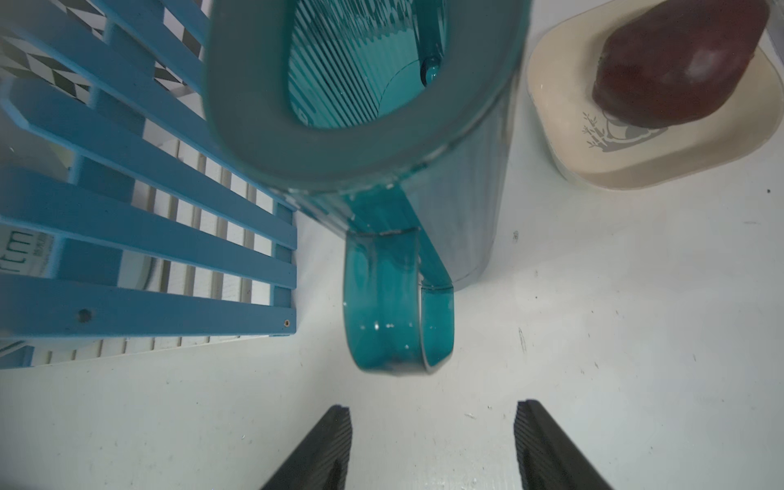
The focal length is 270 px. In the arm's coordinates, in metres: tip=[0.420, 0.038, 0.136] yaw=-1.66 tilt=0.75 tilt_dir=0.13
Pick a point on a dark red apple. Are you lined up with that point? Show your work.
Dark red apple: pixel (673, 63)
Where the gripper would land if lowered vertically: (436, 367)
Error right in the picture ~ 0.161 m
Error up in the picture ~ 0.181 m
Picture right, in the arm's axes = (cos(yaw), sin(yaw)) = (cos(-1.66), sin(-1.66)) = (-0.089, -0.996)
Picture up, in the arm's axes = (-sin(yaw), cos(yaw)) = (0.996, -0.089)
Move = error right * picture right + error up * picture up = 0.161 * (-0.089, -0.996) + 0.181 * (0.996, -0.089) = (0.166, -0.176) m
Target = tip + move = (0.420, 0.038) + (0.166, -0.176) = (0.586, -0.138) m
Length of the move = sqrt(0.166**2 + (-0.176)**2) = 0.242 m
Lined up (within 0.02 m)? 0.242 >= 0.02, so no
